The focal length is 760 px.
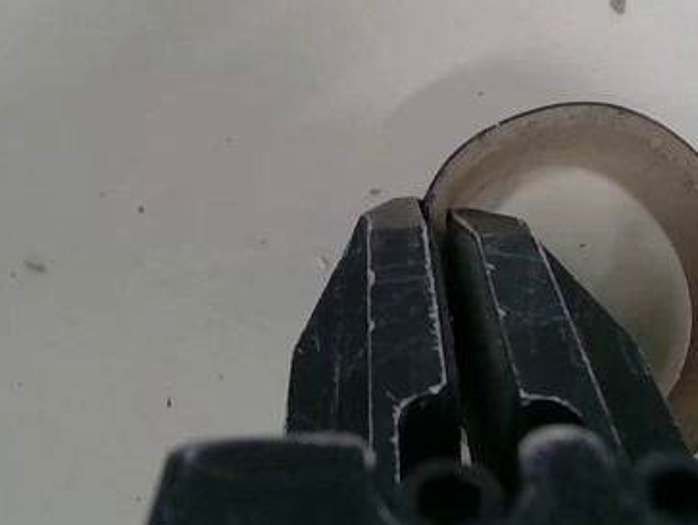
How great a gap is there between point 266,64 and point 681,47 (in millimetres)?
73

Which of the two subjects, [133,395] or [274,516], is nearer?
[274,516]

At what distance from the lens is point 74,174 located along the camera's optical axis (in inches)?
4.73

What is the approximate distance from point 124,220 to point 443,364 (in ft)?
0.220

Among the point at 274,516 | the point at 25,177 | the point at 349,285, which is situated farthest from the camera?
the point at 25,177

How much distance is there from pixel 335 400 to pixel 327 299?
0.030 metres

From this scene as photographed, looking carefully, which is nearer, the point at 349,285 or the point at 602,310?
the point at 602,310

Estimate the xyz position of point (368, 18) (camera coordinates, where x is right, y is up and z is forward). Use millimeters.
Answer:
(3, 43, 131)

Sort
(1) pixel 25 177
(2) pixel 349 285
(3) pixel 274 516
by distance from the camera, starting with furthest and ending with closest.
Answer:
(1) pixel 25 177
(2) pixel 349 285
(3) pixel 274 516

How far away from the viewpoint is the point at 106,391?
0.364 ft

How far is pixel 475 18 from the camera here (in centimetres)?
13.1

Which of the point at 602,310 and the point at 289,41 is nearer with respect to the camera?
the point at 602,310

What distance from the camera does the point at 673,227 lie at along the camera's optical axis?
0.408ft

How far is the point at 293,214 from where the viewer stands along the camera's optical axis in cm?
11.8

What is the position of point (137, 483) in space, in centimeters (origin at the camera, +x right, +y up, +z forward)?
(-2.9, -3.0, 10.8)

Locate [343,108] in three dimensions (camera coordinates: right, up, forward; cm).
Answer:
(-0.1, 2.5, 12.4)

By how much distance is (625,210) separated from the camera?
12.7 centimetres

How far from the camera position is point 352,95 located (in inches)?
4.93

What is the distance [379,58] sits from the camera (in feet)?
0.419

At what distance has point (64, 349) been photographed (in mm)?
112

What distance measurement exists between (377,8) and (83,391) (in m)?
0.078

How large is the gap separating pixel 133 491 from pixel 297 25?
3.06 inches

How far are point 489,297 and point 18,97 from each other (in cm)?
8.6
